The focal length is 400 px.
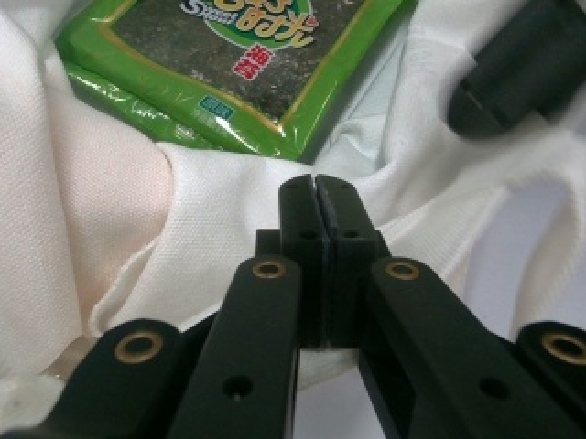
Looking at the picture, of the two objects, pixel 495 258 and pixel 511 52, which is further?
pixel 495 258

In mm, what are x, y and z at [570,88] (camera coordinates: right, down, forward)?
(70, -33, 100)

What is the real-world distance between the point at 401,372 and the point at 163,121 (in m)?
0.12

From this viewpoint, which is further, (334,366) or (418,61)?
(418,61)

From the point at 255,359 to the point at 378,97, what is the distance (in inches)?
5.84

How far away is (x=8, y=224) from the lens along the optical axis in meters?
0.08

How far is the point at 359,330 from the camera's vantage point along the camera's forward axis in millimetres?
85

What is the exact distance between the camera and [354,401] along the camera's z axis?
14.6cm

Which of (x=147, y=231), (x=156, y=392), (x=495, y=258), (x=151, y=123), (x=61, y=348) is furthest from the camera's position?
(x=495, y=258)

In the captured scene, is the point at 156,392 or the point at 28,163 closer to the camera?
the point at 156,392

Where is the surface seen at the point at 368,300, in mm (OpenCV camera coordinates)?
(14, 15, 75)

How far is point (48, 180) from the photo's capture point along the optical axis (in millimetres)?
90

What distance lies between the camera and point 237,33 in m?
0.16

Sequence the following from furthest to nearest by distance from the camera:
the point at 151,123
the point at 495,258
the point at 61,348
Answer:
the point at 495,258 > the point at 151,123 > the point at 61,348

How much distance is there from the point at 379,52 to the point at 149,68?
10.4 cm

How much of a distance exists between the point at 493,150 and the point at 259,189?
0.07 m

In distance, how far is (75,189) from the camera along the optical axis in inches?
3.95

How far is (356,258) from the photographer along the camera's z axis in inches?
3.21

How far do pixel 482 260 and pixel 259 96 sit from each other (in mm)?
120

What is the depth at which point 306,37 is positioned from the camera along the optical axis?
17.1cm

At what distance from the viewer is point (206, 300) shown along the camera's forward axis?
0.324 feet

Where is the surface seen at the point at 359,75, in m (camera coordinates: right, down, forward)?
(0.030, -0.064, 0.176)
